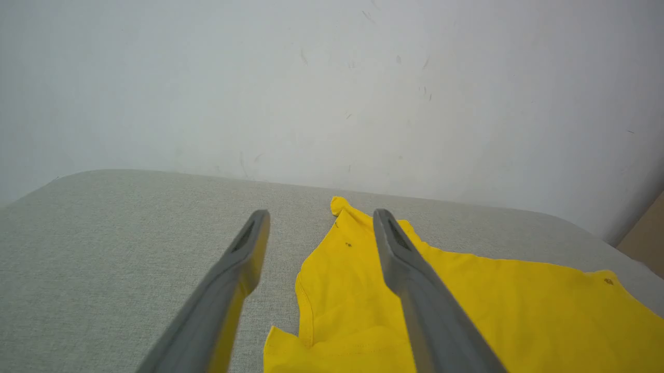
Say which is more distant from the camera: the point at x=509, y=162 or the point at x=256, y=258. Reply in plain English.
The point at x=509, y=162 is further.

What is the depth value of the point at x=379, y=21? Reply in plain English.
It's roughly 51.9 cm from the lens.

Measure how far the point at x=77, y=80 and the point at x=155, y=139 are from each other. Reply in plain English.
Close to 18.1 cm.

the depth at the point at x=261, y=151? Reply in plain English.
About 61.2 cm.

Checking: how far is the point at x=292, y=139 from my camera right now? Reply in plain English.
60.8 cm, roughly.

